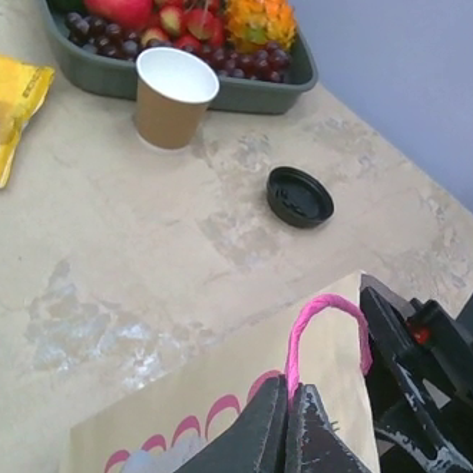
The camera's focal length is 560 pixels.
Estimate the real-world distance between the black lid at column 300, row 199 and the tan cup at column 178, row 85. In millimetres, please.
Approx. 198 millimetres.
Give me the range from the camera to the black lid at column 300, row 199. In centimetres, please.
Approx. 70.7 centimetres.
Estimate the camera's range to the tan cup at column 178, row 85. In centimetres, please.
Approx. 59.9 centimetres.
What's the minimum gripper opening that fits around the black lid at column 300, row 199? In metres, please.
Approx. 0.087 metres.
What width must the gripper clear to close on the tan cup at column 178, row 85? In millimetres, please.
Approx. 81 millimetres.
